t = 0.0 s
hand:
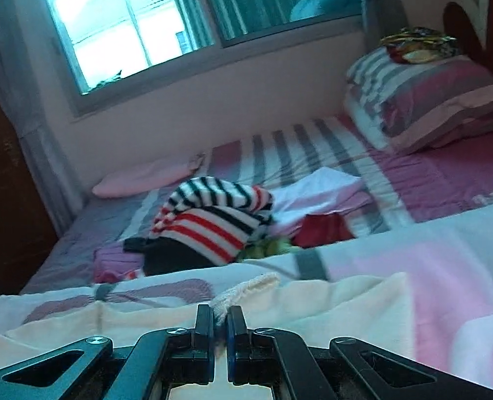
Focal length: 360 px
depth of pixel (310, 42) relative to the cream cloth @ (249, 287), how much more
~1.29 m
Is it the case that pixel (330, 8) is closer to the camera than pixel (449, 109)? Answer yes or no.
No
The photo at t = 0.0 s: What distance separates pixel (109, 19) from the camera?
~1.70 m
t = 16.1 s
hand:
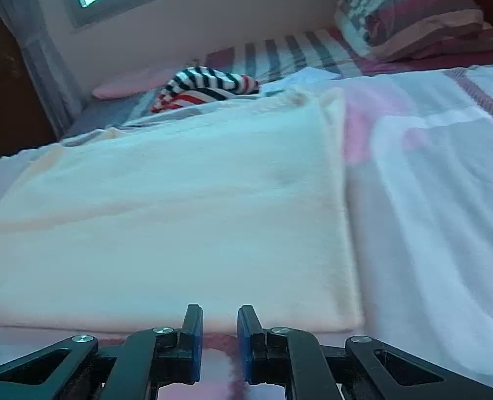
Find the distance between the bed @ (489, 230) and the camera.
~0.20 m
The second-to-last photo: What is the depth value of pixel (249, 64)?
~1.64 m
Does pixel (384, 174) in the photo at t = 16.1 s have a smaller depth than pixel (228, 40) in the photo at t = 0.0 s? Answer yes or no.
Yes
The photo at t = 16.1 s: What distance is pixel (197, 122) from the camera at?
~0.40 m
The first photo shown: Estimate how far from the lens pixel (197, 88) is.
~1.69 m
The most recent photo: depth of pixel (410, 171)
~0.26 m
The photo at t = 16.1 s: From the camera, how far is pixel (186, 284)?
~0.22 m
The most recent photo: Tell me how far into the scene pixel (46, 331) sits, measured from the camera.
~0.22 m
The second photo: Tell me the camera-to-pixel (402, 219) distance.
~0.22 m
